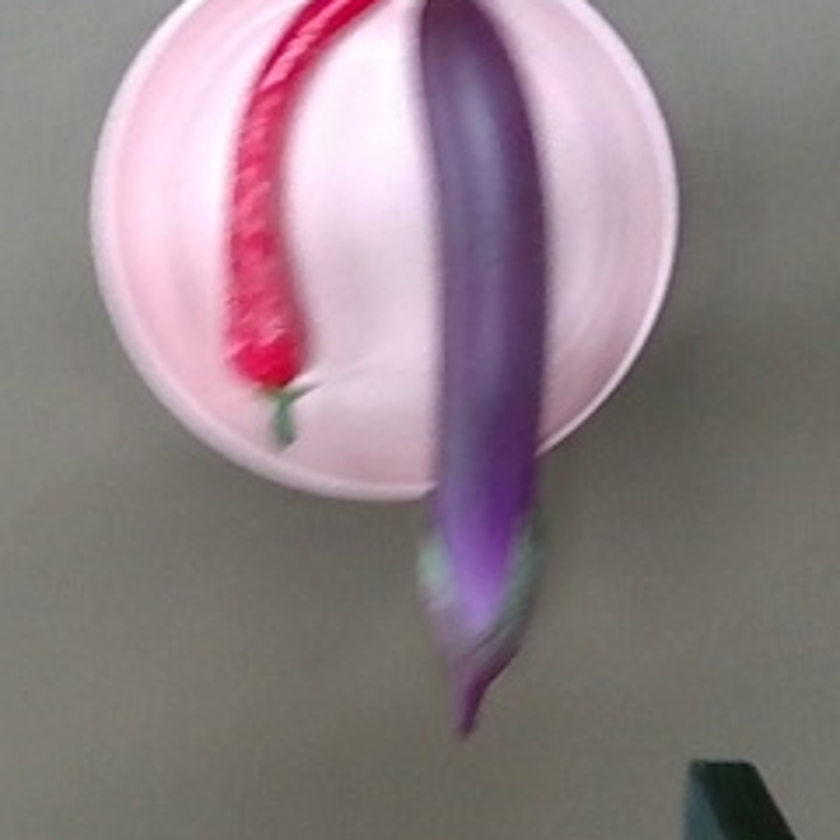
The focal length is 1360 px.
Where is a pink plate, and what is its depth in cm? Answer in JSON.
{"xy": [358, 190], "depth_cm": 48.4}
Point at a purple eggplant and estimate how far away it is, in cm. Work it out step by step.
Location: (491, 243)
Edges: (442, 358), (544, 358)
Apparent size = 544 − 442 = 102 px
Physical size ≈ 3.2 cm
Distance from the camera = focal length × physical size / apparent size = 1360 × 3.2 / 102 = 42.7 cm
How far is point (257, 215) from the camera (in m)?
0.476
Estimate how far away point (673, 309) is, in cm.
49.3
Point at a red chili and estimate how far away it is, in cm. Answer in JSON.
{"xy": [267, 341], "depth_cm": 47.9}
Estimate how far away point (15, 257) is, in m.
0.505
